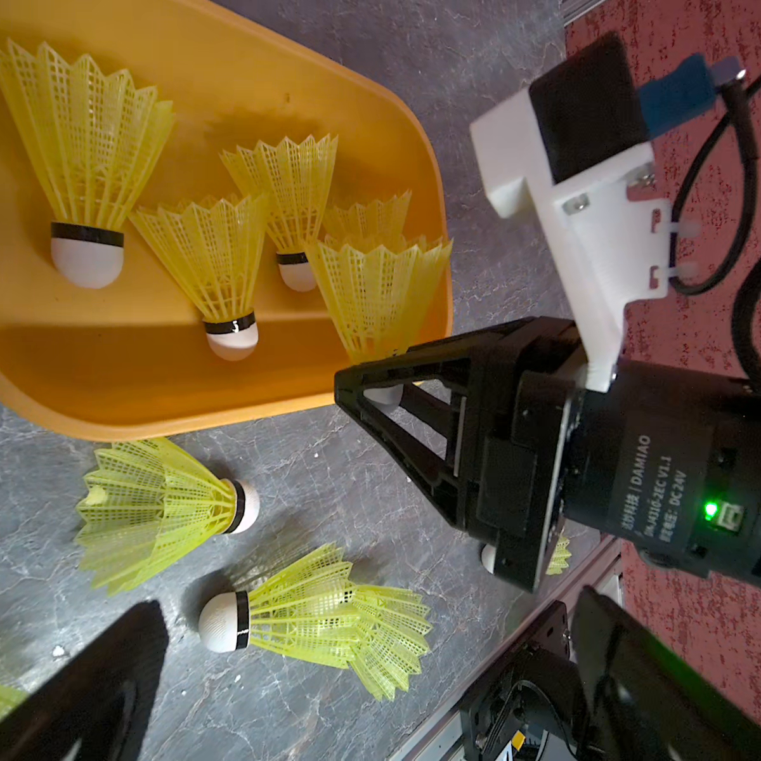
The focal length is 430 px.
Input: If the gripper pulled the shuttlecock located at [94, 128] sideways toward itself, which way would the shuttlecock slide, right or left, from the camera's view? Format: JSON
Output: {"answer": "right"}
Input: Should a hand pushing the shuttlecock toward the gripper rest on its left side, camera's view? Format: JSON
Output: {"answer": "yes"}
